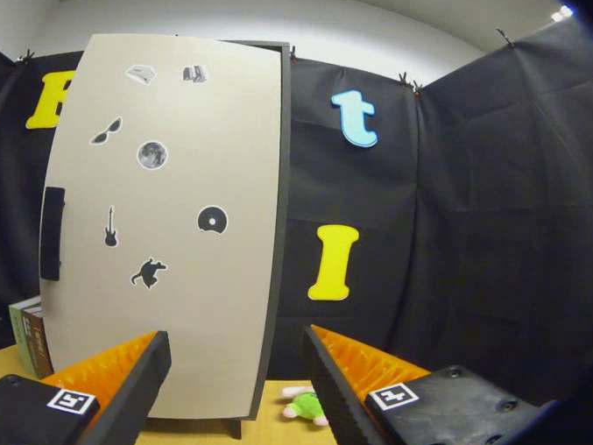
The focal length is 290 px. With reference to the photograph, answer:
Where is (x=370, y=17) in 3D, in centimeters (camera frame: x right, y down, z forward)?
(49.9, -120.9, 110.9)

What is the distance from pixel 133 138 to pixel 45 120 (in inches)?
31.28

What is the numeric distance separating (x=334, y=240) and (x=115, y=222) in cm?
72.8

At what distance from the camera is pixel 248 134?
375 mm

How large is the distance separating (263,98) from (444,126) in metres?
0.860

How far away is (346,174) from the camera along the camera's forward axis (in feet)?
3.161

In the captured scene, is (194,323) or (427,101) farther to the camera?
(427,101)

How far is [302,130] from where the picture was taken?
0.928 metres

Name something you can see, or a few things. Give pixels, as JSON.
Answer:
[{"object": "cabinet door", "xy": [166, 224]}, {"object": "handle", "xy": [52, 233]}]

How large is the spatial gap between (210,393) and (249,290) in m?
0.211

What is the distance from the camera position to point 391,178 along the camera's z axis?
1.011 metres

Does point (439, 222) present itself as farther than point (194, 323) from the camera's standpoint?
Yes

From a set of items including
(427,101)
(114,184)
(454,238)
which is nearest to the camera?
(114,184)

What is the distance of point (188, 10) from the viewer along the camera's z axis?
2.849ft

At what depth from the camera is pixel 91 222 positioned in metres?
0.308

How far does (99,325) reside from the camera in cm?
30.5

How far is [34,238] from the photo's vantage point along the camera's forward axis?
2.112 feet

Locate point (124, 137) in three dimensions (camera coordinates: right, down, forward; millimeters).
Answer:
(-235, -135, 323)
